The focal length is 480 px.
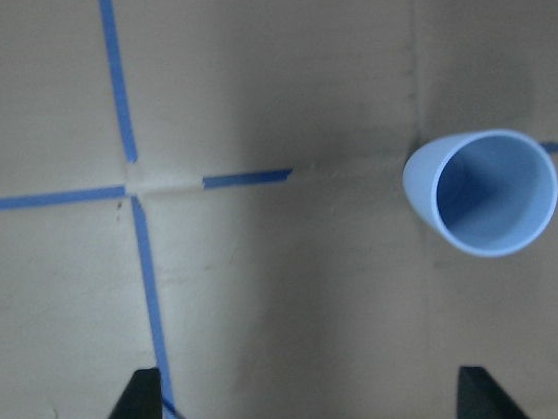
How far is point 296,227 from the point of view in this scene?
1.335 feet

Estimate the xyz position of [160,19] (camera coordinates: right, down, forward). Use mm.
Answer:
(-92, -148, 372)

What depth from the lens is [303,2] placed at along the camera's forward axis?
0.371 m

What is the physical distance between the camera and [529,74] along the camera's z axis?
386mm

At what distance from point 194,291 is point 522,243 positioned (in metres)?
0.256

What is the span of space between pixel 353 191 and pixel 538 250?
0.552ft

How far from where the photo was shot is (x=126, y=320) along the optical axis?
0.420 metres

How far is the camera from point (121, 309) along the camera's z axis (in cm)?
41.8

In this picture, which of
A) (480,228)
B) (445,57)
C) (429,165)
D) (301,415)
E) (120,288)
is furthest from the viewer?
(301,415)

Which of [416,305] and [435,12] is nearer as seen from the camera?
[435,12]

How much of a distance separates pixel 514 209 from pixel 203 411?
31.2cm

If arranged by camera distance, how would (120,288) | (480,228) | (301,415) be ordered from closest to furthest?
(480,228)
(120,288)
(301,415)

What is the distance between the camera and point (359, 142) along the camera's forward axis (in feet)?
1.293

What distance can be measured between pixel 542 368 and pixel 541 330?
3.6 cm

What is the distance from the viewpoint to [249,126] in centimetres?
39.0

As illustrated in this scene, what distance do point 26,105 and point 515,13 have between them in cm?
39.4

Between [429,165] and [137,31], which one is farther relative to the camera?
[137,31]

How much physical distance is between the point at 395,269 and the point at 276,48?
208 mm

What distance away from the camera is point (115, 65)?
0.378 m

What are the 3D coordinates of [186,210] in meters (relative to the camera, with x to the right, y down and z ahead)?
(-0.077, 0.001, 0.402)

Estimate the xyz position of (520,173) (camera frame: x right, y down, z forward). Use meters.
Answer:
(0.163, -0.024, 0.326)

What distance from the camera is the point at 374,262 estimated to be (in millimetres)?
415

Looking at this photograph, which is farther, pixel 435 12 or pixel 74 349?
pixel 74 349
